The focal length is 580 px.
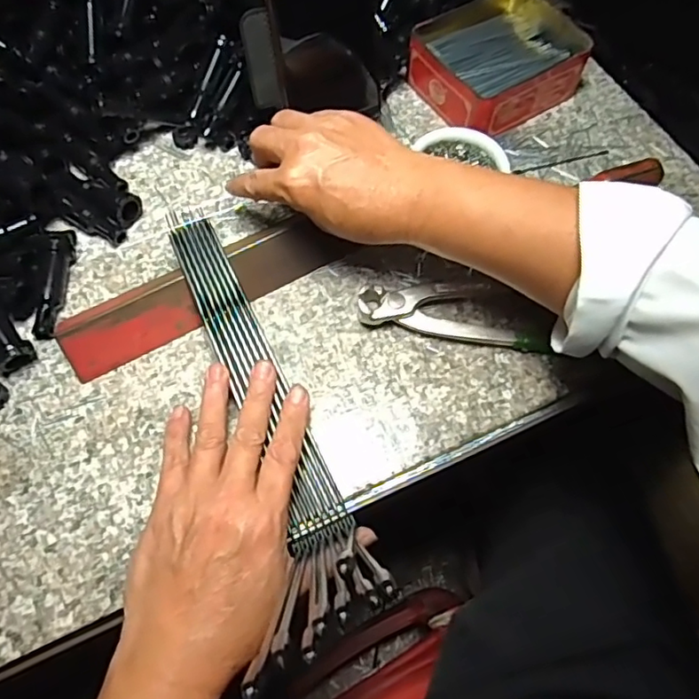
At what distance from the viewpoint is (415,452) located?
14.16 inches

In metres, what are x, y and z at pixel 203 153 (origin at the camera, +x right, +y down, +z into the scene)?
(-0.119, -0.159, 0.457)

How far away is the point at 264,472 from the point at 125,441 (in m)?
0.098

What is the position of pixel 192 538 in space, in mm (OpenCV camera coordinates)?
(-80, 96, 305)

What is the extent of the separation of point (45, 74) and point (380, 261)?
0.951 ft

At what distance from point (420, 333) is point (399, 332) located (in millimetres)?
14

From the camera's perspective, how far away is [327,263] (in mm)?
415

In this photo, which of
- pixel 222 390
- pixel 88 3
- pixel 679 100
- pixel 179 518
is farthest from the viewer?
pixel 679 100

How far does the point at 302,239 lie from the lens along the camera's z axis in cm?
40.3

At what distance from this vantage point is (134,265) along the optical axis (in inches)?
16.25

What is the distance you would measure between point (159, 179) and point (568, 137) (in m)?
0.335

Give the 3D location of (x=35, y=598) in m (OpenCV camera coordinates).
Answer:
(-0.170, 0.133, 0.326)

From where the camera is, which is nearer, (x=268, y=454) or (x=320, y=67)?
(x=268, y=454)

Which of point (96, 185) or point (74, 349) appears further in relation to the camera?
point (96, 185)

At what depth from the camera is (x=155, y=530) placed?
1.034 feet

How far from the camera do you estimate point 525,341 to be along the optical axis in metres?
0.381

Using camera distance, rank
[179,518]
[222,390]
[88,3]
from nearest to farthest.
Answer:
[179,518] < [222,390] < [88,3]

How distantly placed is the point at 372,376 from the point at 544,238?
0.457 feet

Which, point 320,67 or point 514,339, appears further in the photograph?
point 320,67

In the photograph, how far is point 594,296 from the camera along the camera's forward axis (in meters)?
0.281

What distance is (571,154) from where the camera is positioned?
46.4cm

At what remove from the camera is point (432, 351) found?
0.388m

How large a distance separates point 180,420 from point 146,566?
0.083 metres
